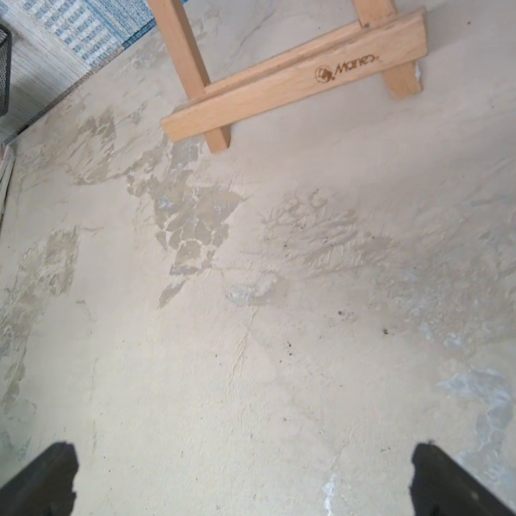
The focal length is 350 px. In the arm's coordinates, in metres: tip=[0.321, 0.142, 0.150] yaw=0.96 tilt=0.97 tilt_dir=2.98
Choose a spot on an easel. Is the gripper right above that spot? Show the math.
Easel: pixel (375, 45)
Going straight down, the gripper lands at: (372, 441)
Offset right in the image: about 0.043 m
Offset up in the image: about 0.194 m
Image right, in the arm's axes = (cos(yaw), sin(yaw)) = (cos(0.96), sin(0.96)) = (0.574, 0.819)
Image up, in the arm's axes = (-sin(yaw), cos(yaw)) = (-0.819, 0.574)
Move = offset right * image right + offset up * image up = 0.043 * (0.574, 0.819) + 0.194 * (-0.819, 0.574) = (-0.134, 0.147) m
Goal = tip + move = (0.321, 0.142) + (-0.134, 0.147) = (0.187, 0.289) m
Distance to move = sqrt((-0.134)^2 + 0.147^2) = 0.199 m
Lined up (within 0.02 m)? 0.199 >= 0.02, so no
